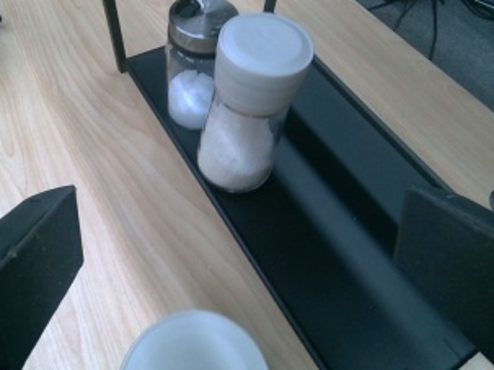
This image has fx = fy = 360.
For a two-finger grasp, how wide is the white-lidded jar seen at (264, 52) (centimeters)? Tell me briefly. The white-lidded jar seen at (264, 52) is approximately 5.1cm in width.
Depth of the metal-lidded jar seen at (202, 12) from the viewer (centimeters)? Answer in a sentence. The camera sees the metal-lidded jar seen at (202, 12) at a depth of 27.8cm.
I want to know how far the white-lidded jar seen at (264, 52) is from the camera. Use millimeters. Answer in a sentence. The distance from the camera to the white-lidded jar seen at (264, 52) is 210mm.
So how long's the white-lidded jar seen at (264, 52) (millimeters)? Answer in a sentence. The length of the white-lidded jar seen at (264, 52) is about 142mm.
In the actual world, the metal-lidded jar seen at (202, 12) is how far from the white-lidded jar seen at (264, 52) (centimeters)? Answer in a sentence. The real-world distance between the metal-lidded jar seen at (202, 12) and the white-lidded jar seen at (264, 52) is approximately 9.5cm.
